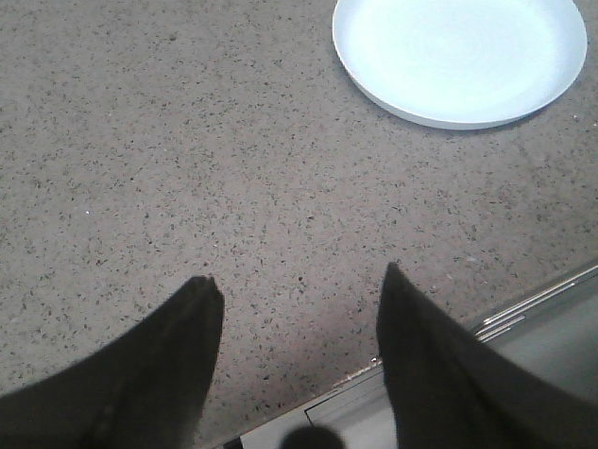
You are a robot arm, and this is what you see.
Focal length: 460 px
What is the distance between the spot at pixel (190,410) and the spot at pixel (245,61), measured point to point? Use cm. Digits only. 31
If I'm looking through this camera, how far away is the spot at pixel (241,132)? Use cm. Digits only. 33
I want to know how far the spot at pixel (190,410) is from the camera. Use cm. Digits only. 10
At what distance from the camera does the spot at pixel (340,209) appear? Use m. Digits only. 0.30
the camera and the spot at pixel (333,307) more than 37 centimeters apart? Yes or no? no
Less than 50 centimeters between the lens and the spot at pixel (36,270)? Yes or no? yes
